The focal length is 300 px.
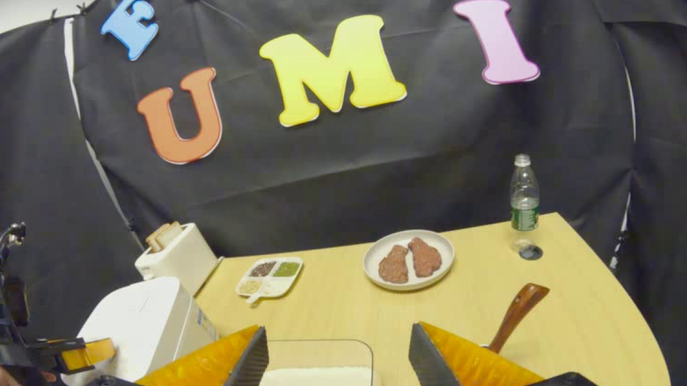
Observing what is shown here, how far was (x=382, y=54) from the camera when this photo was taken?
70.6 centimetres

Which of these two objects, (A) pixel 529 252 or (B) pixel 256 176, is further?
(B) pixel 256 176

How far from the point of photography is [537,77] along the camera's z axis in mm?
637

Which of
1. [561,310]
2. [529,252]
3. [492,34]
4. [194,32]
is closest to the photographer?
[561,310]

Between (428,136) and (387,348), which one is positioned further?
(428,136)

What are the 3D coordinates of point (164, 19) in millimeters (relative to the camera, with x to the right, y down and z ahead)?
(-589, -686, 680)

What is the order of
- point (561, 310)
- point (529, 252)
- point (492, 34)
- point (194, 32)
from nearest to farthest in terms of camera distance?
point (561, 310) → point (529, 252) → point (492, 34) → point (194, 32)

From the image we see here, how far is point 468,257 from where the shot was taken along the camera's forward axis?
58.7cm

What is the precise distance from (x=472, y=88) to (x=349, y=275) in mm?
629

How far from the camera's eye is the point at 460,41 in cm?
65.2

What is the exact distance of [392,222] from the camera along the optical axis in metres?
0.84

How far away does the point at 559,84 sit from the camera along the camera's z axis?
24.72 inches

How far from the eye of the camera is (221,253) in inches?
36.84

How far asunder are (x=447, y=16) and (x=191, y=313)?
0.98 m

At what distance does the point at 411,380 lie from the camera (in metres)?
0.33

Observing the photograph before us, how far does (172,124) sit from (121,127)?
0.643 feet

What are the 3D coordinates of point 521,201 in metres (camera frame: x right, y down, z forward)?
(0.356, 0.012, 0.512)

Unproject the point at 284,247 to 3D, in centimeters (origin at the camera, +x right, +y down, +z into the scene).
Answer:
(-18.6, 19.4, 90.5)

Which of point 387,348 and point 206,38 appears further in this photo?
point 206,38

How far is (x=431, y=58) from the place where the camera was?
0.69m

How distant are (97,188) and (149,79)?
0.44 meters

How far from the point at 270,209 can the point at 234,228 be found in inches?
6.10

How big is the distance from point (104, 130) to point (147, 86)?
21.8 centimetres
